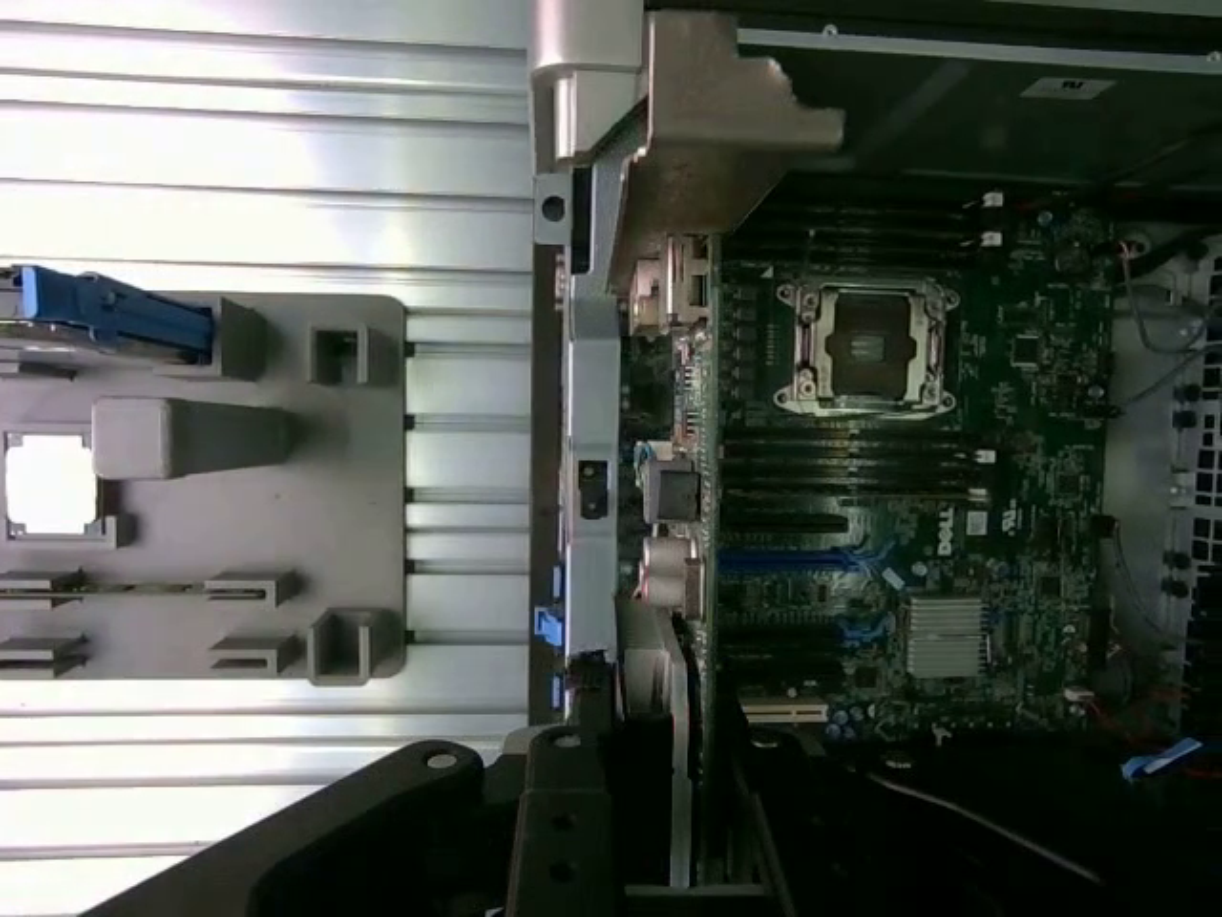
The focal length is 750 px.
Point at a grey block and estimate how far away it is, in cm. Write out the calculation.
Location: (146, 438)
Edge pixels: (190, 402), (190, 472)
Size in the image = 472 - 402 = 70 px
Actual size ~ 2.6 cm
Depth = focal length * actual size / size in the image = 750 * 2.6 / 70 = 27.9 cm
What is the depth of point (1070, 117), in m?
0.32
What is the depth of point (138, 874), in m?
0.41
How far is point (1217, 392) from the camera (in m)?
0.42
